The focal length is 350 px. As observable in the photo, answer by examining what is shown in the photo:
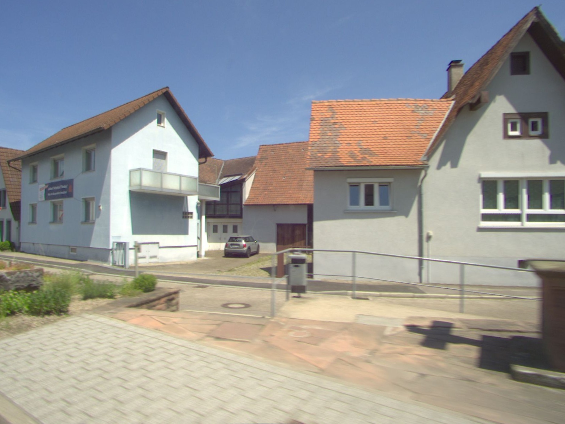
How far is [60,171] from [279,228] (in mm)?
15129

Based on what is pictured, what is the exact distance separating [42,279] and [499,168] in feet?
46.2

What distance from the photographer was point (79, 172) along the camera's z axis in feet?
60.3

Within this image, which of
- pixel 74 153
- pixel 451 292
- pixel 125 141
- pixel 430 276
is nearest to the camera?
pixel 451 292

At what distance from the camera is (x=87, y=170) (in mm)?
18345

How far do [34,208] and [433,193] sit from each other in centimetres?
2450

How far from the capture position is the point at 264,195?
27.4 metres

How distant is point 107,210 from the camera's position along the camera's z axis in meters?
16.5

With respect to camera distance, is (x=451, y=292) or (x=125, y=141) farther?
(x=125, y=141)

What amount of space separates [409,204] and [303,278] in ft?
25.6

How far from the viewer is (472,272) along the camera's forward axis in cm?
1271

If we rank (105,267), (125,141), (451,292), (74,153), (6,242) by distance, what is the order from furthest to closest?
(6,242) → (74,153) → (125,141) → (105,267) → (451,292)

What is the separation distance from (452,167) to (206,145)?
44.3 feet

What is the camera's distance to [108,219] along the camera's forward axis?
16.4 m

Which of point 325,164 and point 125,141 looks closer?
point 325,164

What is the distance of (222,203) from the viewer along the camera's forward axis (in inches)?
1101

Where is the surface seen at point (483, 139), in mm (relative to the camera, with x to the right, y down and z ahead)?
(7222, -2517, 12989)

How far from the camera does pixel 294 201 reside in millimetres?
25967

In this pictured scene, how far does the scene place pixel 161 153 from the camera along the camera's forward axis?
18963mm

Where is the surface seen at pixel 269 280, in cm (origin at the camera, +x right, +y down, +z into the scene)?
(-50, 243, 1277)

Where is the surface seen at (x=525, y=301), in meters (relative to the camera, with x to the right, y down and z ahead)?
(7.22, 2.57, 10.77)

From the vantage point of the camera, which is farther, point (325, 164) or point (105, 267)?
point (105, 267)

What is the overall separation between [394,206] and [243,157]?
23106mm
